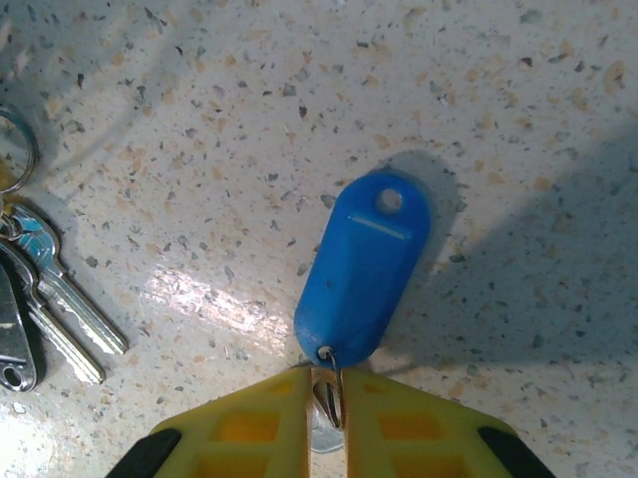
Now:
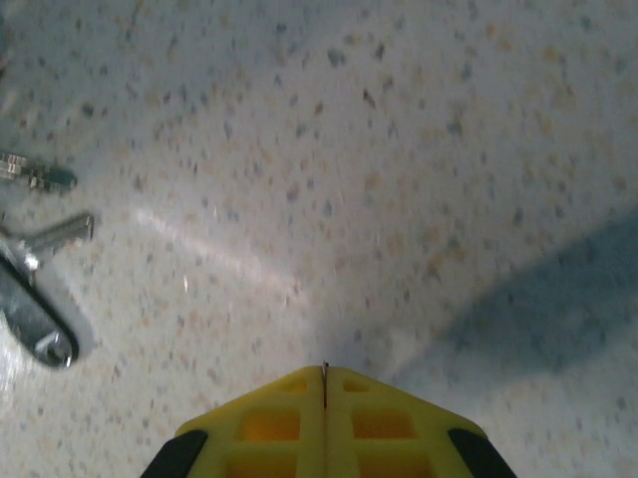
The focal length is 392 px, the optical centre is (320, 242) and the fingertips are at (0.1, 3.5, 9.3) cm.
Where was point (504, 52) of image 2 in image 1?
[496, 184]
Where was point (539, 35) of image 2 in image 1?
[529, 166]
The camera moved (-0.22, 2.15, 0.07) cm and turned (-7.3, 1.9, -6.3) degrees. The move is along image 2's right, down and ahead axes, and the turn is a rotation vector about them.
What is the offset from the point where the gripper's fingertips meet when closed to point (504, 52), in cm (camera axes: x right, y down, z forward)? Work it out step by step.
In image 1: (496, 184)
Lens distortion: small
Without the rotation = (496, 184) rotated by (7.3, -1.9, 6.3) degrees = (493, 152)
Shift in y = 152 - 52 = 100 px
Pixels from centre = 152 - 242 = -90 px
Depth = (focal length * move down - pixels from centre * move ahead) / shift = (392 * 2.15 - (-90) * 0.07) / 100 = (842.8 - (-6.3)) / 100 = 849.1 / 100 = 8.5 cm
Right of the camera = (x - centre x) * depth / focal length = (504 - 320) * 8.5 / 392 = 4.0 cm
Down from the camera = (y - centre y) * depth / focal length = (52 - 242) * 8.5 / 392 = -4.1 cm
Offset = (right, down, depth) - fingertips = (4.0, -4.1, 8.5) - (0.1, 3.5, 9.3) = (3.9, -7.6, -0.8) cm
Between the fingers? no
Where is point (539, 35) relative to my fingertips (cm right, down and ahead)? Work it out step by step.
In image 1: (529, 166)
Lens distortion: small
Without the rotation = (529, 166) rotated by (7.3, -1.9, 6.3) degrees = (528, 138)
Shift in y = 138 - 35 = 103 px
Pixels from centre = 138 - 242 = -104 px
Depth = (focal length * move down - pixels from centre * move ahead) / shift = (392 * 2.15 - (-104) * 0.07) / 103 = (842.8 - (-7.28)) / 103 = 850.08 / 103 = 8.3 cm
Right of the camera = (x - centre x) * depth / focal length = (539 - 320) * 8.3 / 392 = 4.6 cm
Down from the camera = (y - centre y) * depth / focal length = (35 - 242) * 8.3 / 392 = -4.4 cm
Offset = (right, down, depth) - fingertips = (4.6, -4.4, 8.3) - (0.1, 3.5, 9.3) = (4.5, -7.9, -1.0) cm
Between the fingers? no
